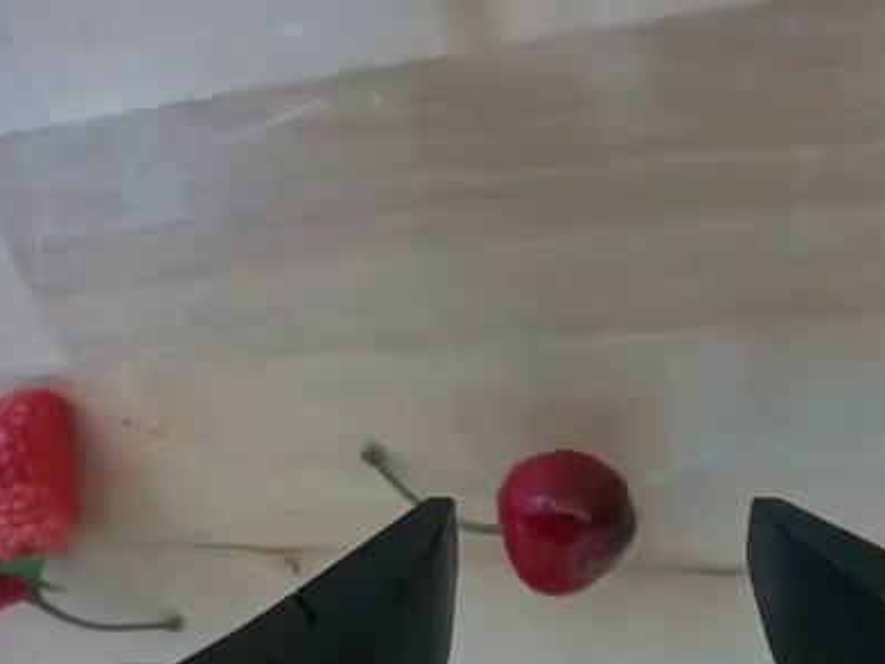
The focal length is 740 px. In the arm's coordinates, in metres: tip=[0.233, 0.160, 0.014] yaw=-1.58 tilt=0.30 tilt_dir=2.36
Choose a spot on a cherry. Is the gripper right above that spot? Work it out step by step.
Cherry: pixel (565, 525)
Going straight down, the gripper lands at: (638, 445)
Offset right in the picture ≈ -0.009 m
Offset up in the picture ≈ -0.006 m
Picture right, in the arm's axes = (cos(yaw), sin(yaw)) = (cos(-1.58), sin(-1.58)) = (-0.009, -1.000)
Picture up, in the arm's axes = (-sin(yaw), cos(yaw)) = (1.000, -0.009)
Move = offset right × picture right + offset up × picture up = -0.009 × (-0.009, -1.000) + (-0.006) × (1.000, -0.009) = (-0.006, 0.009) m
New position = tip + move = (0.233, 0.160) + (-0.006, 0.009) = (0.227, 0.169) m
Distance to move = √((-0.006)² + 0.009²) = 0.011 m
Lined up (within 0.02 m)? 0.011 < 0.02, so yes
